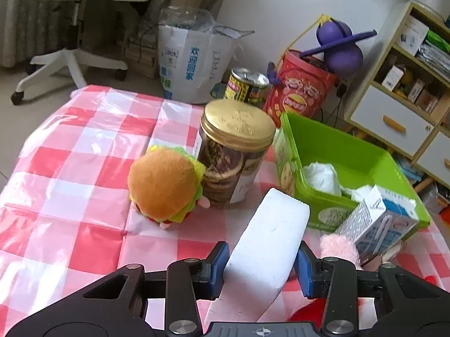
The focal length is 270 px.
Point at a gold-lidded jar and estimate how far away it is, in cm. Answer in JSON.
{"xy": [235, 157], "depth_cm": 27.3}
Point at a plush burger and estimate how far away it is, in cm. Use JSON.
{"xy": [166, 189], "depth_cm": 23.5}
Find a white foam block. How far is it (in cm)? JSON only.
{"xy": [267, 242], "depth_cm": 13.4}
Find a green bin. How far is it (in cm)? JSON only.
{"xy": [356, 161], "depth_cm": 52.2}
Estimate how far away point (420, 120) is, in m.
0.99
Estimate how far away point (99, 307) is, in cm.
6.2
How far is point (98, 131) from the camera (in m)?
0.33
